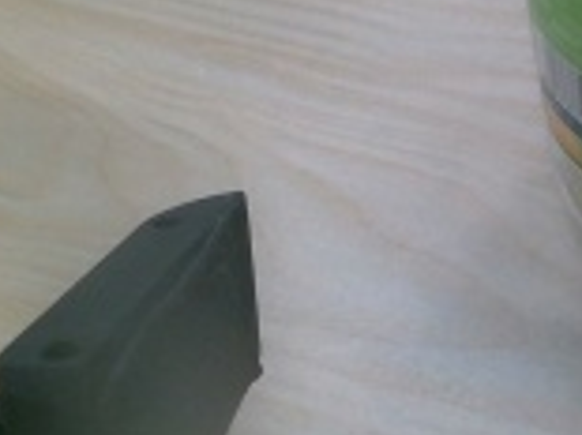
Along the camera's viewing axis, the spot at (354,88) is 0.202 m out.
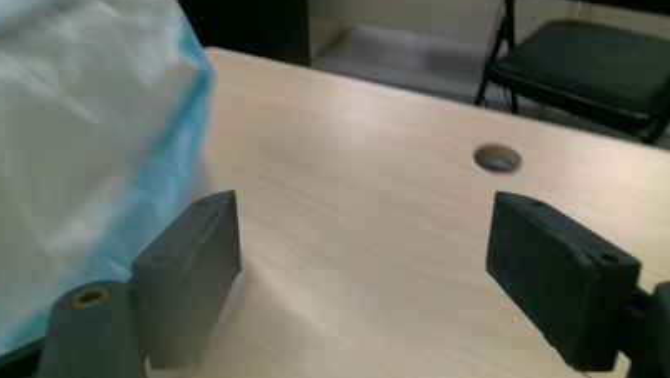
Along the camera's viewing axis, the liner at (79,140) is 0.129 m out.
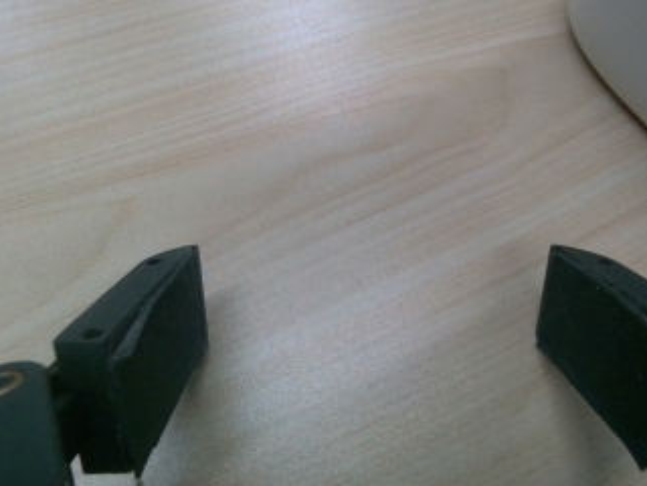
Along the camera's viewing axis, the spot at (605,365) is 0.077 m out.
